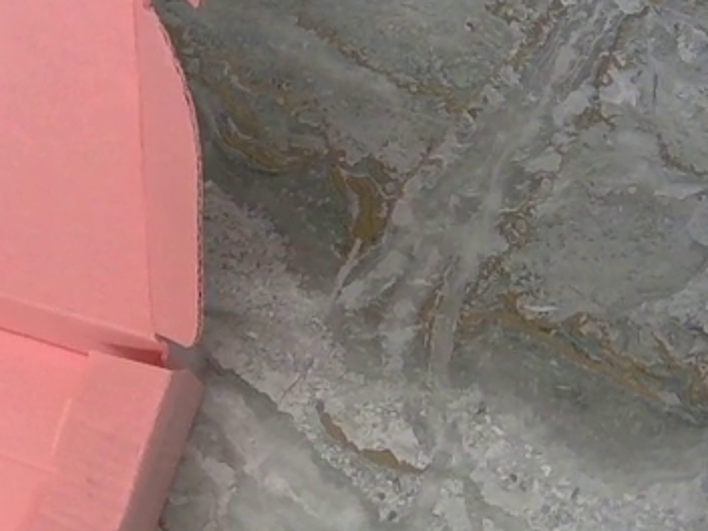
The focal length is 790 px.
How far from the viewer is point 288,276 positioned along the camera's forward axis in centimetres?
26.8

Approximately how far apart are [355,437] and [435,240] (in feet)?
0.231

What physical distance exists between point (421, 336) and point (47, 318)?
0.120 meters

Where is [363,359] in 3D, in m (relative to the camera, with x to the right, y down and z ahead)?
(0.003, 0.031, 0.256)

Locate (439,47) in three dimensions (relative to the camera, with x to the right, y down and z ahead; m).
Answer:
(0.030, -0.076, 0.287)

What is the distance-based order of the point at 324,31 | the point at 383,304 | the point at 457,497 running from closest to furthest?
the point at 457,497, the point at 383,304, the point at 324,31

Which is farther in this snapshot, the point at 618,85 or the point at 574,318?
the point at 618,85

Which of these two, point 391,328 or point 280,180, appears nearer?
point 391,328

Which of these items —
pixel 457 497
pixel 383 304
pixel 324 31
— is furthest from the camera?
pixel 324 31

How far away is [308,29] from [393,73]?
37 millimetres

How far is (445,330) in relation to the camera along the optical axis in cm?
25.5

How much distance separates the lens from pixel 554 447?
9.45 inches

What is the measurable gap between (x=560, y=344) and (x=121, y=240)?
13.7 centimetres

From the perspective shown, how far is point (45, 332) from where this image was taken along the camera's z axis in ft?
0.849

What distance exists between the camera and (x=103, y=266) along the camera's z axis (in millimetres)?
217

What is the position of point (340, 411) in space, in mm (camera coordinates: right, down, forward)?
(-4, 47, 251)

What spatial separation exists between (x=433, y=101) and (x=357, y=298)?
7.5cm

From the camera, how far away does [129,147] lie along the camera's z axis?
0.640 feet

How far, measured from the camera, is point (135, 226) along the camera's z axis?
0.206 meters

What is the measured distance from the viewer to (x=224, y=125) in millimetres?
289

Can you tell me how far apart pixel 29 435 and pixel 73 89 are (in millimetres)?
129

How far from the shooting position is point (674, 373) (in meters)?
0.242
